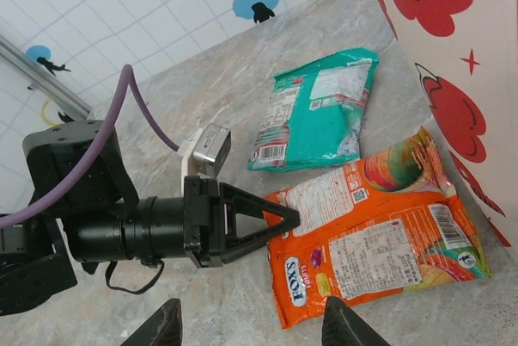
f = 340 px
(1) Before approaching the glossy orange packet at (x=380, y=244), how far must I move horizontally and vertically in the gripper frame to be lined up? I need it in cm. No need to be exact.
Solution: right by 10 centimeters, down by 7 centimeters
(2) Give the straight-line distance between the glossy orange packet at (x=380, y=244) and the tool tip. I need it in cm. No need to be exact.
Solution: 19 centimeters
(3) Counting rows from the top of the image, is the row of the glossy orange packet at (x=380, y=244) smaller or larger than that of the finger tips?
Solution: smaller
